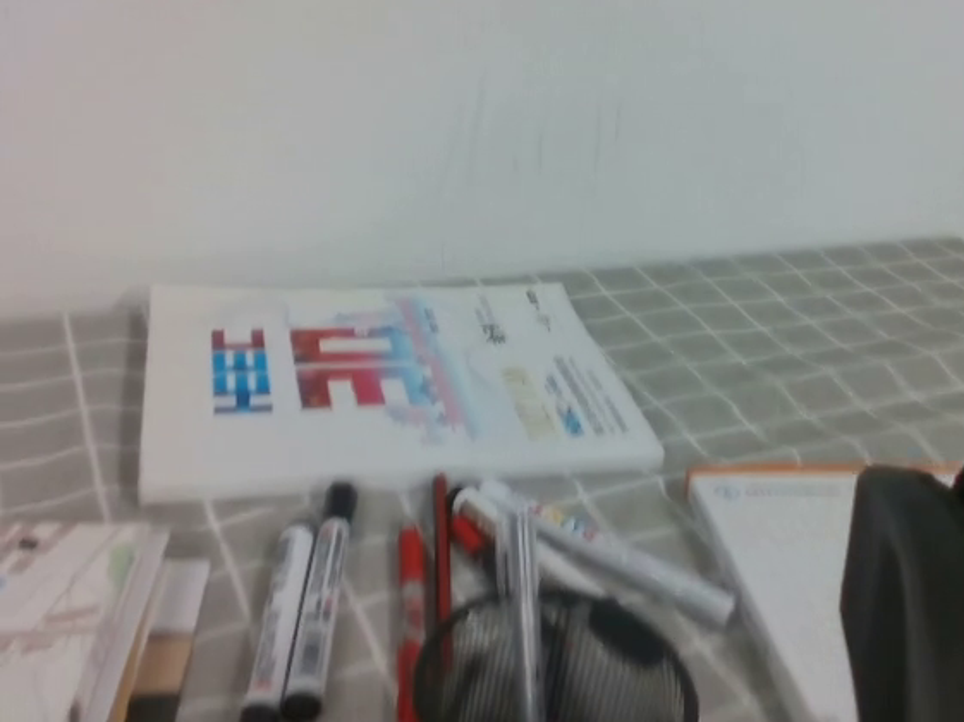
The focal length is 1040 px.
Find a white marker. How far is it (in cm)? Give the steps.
Location: (689, 592)
Opposite edges: (481, 485), (733, 615)
Apparent span = sqrt((733 - 481)**2 + (615 - 485)**2) = 284 px
Physical span ~ 14.9 cm
Depth = focal length * physical span / apparent span = 1040 * 14.9 / 284 = 54.6 cm
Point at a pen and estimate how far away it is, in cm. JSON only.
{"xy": [306, 679], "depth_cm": 42.9}
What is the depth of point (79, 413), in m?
0.597
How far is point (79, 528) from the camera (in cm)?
46.6
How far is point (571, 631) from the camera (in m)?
0.401
